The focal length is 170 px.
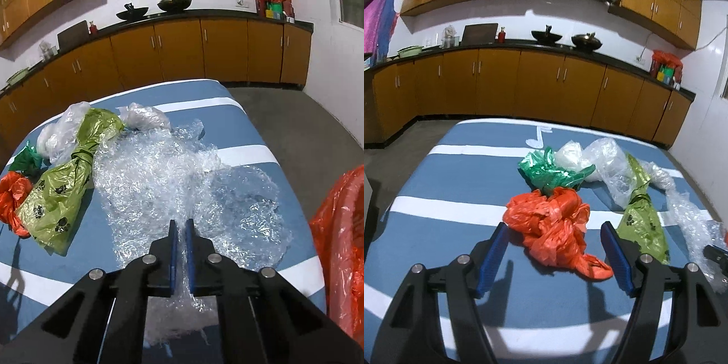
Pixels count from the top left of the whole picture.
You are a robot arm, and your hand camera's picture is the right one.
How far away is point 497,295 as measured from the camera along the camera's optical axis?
119mm

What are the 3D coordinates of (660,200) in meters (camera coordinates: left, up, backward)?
(-0.194, -0.032, -0.246)

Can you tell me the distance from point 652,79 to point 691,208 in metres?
1.70

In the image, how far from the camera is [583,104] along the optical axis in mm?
1468

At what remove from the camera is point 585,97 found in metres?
1.42

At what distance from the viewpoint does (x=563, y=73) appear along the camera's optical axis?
1269 millimetres

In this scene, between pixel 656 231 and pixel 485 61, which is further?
pixel 485 61

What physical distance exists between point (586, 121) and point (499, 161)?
4.953ft

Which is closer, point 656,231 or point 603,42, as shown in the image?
point 656,231

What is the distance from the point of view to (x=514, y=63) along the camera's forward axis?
1.20 metres

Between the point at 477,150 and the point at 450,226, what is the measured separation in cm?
15.6

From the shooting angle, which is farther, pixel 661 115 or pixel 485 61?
pixel 661 115

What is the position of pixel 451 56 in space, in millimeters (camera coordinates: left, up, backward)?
(877, 1132, -1068)

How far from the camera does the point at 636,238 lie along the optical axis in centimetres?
15.9

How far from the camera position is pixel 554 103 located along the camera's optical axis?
4.801 feet

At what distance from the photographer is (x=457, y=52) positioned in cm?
105.6

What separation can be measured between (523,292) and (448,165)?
0.21 m
